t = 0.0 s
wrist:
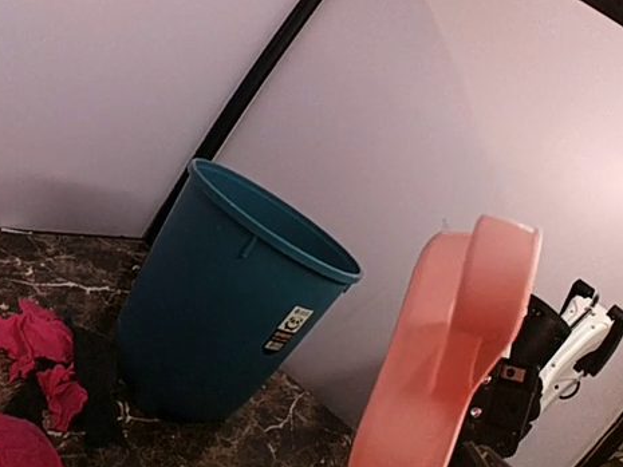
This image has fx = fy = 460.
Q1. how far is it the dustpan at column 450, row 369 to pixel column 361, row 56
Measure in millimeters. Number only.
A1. 857

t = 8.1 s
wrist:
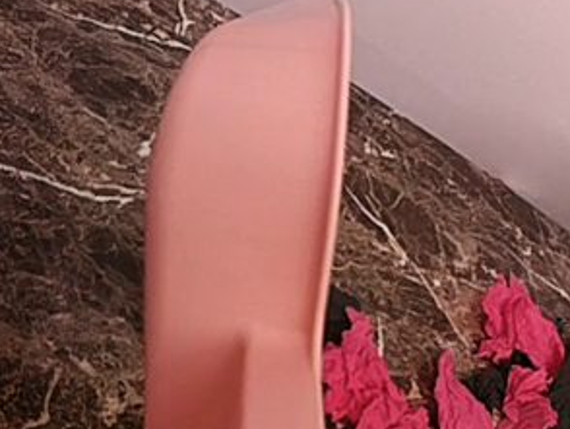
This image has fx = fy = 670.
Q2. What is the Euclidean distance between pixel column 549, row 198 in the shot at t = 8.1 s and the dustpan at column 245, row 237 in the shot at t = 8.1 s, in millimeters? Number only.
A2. 823

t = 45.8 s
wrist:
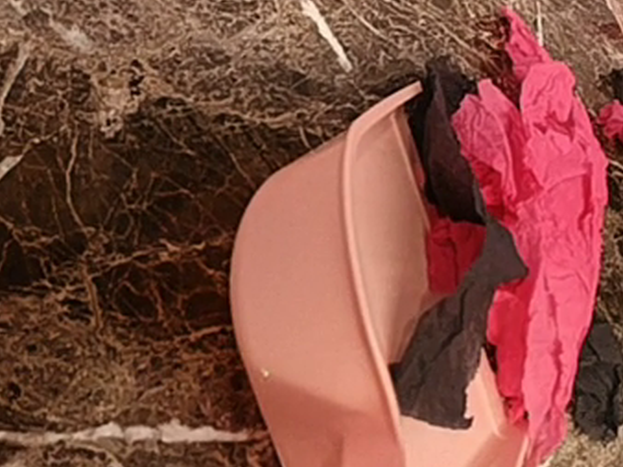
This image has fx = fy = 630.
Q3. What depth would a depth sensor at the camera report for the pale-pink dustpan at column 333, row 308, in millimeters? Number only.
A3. 120

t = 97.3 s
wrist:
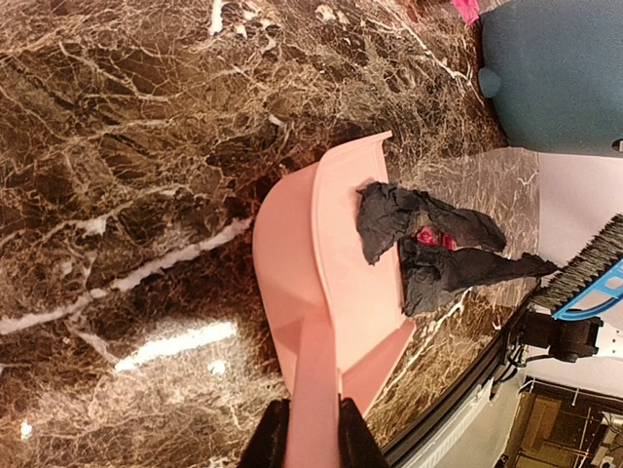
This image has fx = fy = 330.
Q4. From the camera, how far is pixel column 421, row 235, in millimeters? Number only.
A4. 228

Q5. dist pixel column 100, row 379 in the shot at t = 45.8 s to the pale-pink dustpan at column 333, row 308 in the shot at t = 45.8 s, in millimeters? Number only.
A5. 80

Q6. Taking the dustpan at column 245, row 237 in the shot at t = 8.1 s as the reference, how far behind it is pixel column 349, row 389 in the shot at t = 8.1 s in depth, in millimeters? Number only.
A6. 278

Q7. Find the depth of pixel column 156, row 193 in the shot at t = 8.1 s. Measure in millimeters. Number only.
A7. 114

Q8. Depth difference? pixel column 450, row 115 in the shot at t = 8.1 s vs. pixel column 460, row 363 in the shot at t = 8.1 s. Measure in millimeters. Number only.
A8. 235

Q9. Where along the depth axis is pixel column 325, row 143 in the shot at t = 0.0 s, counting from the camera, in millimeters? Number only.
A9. 909

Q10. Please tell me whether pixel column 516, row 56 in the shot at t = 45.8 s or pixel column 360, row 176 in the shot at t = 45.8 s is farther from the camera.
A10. pixel column 516, row 56 in the shot at t = 45.8 s

